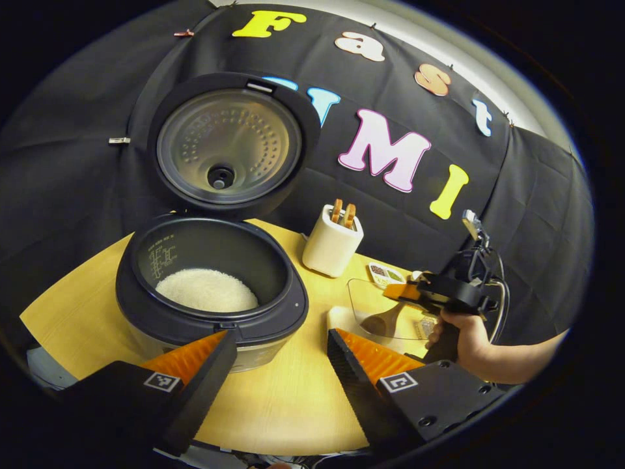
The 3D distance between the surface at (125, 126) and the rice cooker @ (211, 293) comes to 87 cm.
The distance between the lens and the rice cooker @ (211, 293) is 29 cm.
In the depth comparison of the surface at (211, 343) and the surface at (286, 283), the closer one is the surface at (211, 343).
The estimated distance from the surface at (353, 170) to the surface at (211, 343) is 80 cm.
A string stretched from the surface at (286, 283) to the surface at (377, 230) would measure 73 cm.
